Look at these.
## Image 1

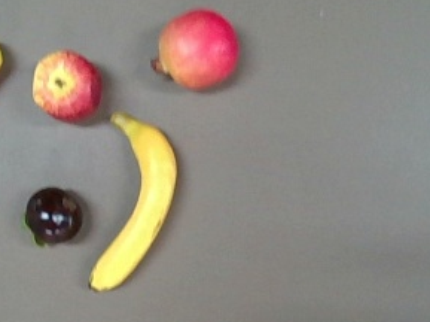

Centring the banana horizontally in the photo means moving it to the right.
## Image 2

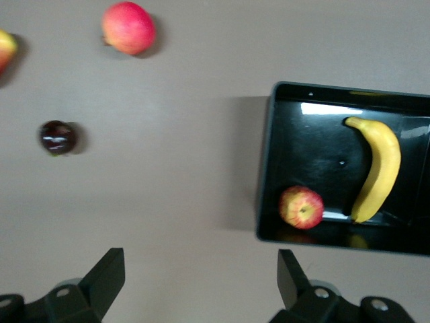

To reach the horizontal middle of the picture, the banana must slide left.
